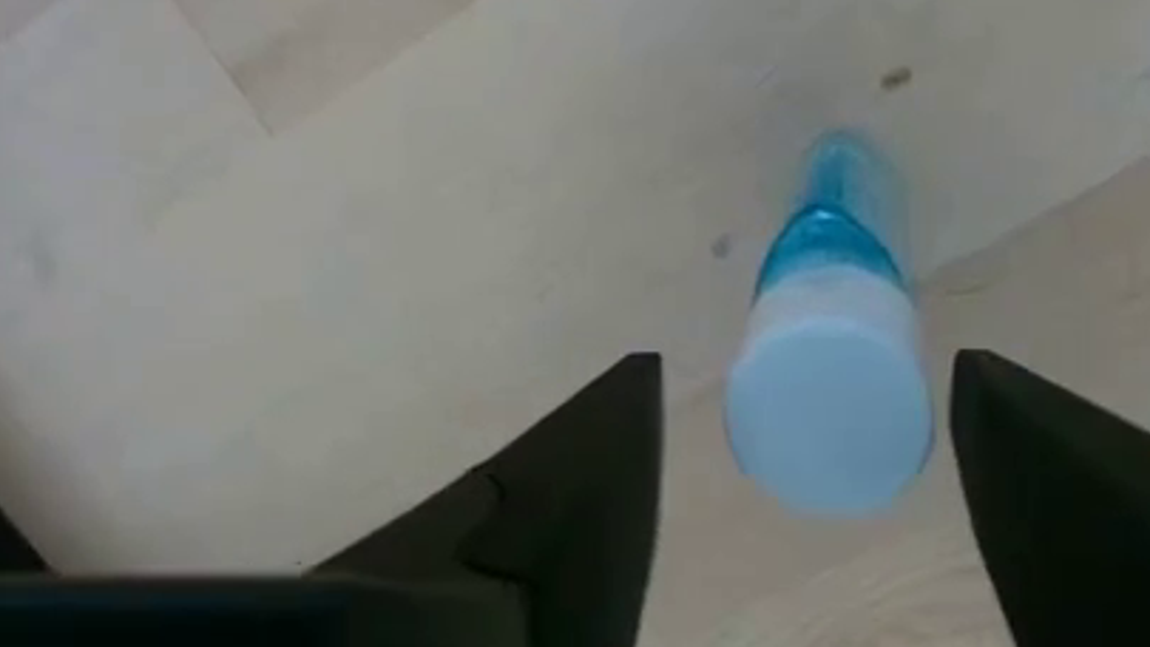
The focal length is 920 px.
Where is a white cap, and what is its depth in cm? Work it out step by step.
Location: (827, 410)
Endpoints: (728, 390), (927, 390)
Size in the image = 927 - 728 = 199 px
True size ≈ 2.3 cm
Depth = focal length · true size / size in the image = 920 · 2.3 / 199 = 10.6 cm
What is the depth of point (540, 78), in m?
0.18
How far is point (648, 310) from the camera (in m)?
0.19
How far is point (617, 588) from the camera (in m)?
0.08
